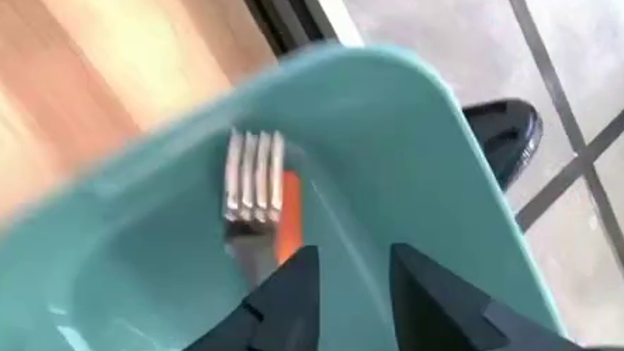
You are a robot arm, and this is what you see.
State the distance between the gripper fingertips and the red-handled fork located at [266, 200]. roughly 0.065 metres
